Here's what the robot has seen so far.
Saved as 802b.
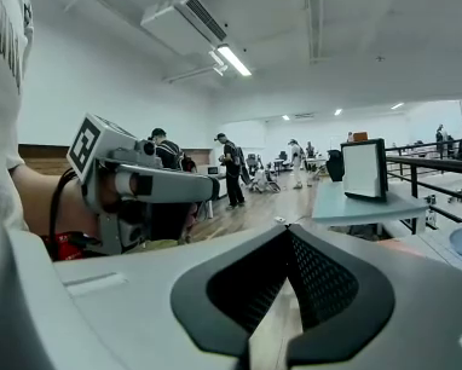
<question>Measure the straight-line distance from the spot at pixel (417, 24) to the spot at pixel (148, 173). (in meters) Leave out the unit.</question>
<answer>4.74</answer>
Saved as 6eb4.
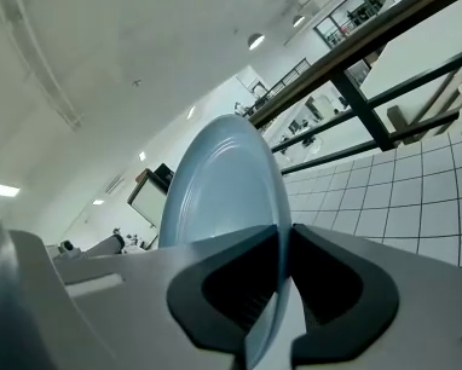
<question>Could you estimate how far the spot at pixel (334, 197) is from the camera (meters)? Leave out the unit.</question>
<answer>0.45</answer>
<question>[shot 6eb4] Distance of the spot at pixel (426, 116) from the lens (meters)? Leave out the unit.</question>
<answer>1.13</answer>
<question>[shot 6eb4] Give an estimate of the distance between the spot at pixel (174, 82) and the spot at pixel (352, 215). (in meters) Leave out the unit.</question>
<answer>4.76</answer>
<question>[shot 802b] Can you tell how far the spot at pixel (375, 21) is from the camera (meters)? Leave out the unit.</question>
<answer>1.69</answer>
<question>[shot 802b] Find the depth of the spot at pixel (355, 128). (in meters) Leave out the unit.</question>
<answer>4.07</answer>
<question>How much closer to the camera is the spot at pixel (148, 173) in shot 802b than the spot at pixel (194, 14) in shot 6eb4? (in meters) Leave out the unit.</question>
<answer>2.82</answer>
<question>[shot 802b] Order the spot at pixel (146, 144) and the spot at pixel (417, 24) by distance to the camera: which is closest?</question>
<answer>spot at pixel (146, 144)</answer>
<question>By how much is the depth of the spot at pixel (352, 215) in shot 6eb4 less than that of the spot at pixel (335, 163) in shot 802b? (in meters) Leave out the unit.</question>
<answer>1.97</answer>
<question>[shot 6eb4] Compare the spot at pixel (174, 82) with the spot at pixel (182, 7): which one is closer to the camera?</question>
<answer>spot at pixel (182, 7)</answer>
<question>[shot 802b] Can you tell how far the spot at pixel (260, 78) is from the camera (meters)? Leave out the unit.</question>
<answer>4.13</answer>
